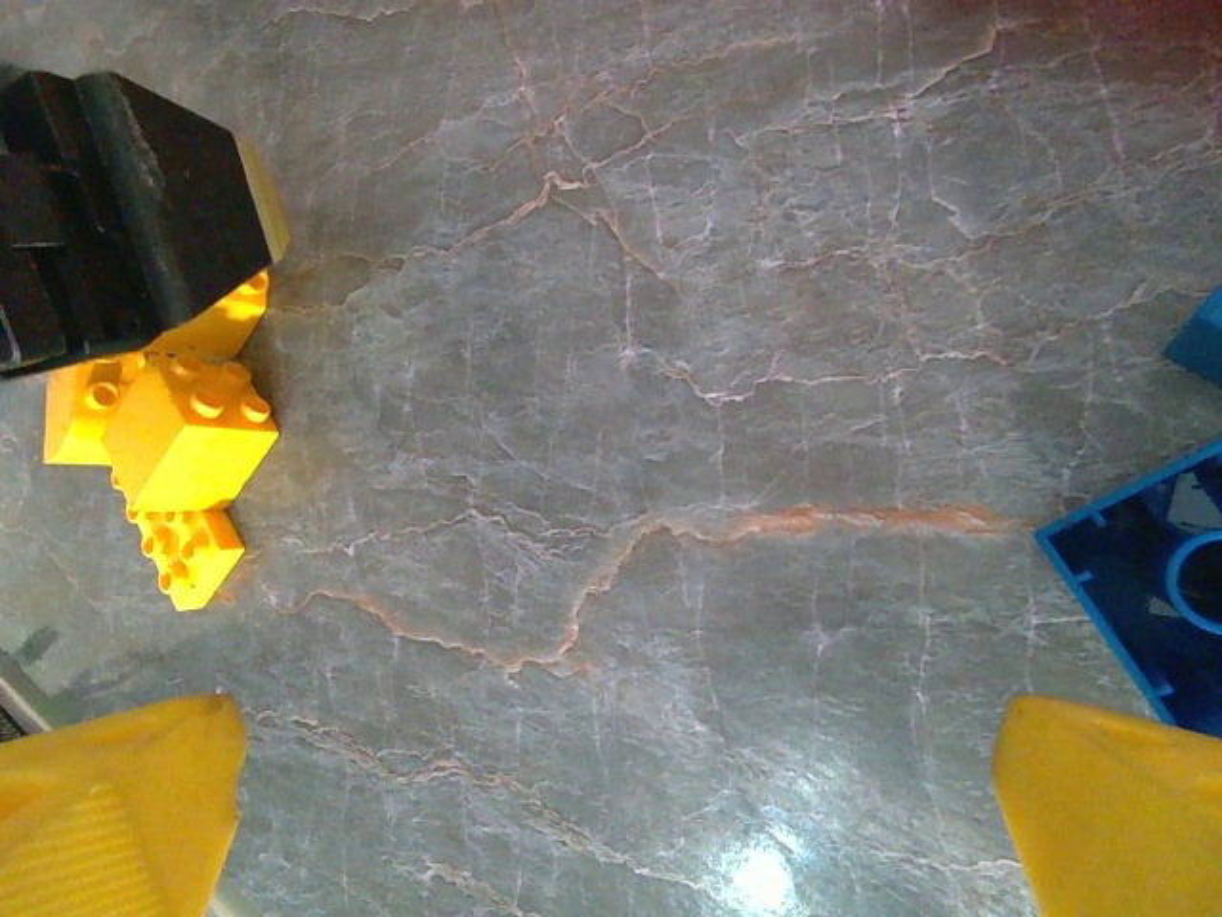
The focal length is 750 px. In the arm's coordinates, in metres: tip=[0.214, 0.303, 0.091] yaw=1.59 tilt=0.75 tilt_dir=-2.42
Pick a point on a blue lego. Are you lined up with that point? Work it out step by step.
Blue lego: pixel (1138, 553)
Where the gripper would land if it went straight down: (804, 646)
Error right in the image ≈ 0.057 m
Error up in the image ≈ 0.022 m
Image right, in the arm's axes = (cos(yaw), sin(yaw)) = (cos(1.59), sin(1.59)) = (-0.019, 1.000)
Image up, in the arm's axes = (-sin(yaw), cos(yaw)) = (-1.000, -0.019)
Move = error right * image right + error up * image up = 0.057 * (-0.019, 1.000) + 0.022 * (-1.000, -0.019) = (-0.023, 0.057) m
Goal = tip + move = (0.214, 0.303) + (-0.023, 0.057) = (0.191, 0.360) m
Length of the move = sqrt((-0.023)^2 + 0.057^2) = 0.061 m
Lined up (within 0.02 m)? 0.061 >= 0.02, so no
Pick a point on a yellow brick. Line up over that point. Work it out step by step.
Yellow brick: pixel (193, 430)
Where the gripper would land if it went straight down: (804, 646)
Error right in the image ≈ -0.173 m
Error up in the image ≈ 0.053 m
Image right, in the arm's axes = (cos(yaw), sin(yaw)) = (cos(1.59), sin(1.59)) = (-0.019, 1.000)
Image up, in the arm's axes = (-sin(yaw), cos(yaw)) = (-1.000, -0.019)
Move = error right * image right + error up * image up = -0.173 * (-0.019, 1.000) + 0.053 * (-1.000, -0.019) = (-0.050, -0.174) m
Goal = tip + move = (0.214, 0.303) + (-0.050, -0.174) = (0.164, 0.129) m
Length of the move = sqrt((-0.050)^2 + (-0.174)^2) = 0.181 m
Already lined up (within 0.02 m)? 0.181 >= 0.02, so no
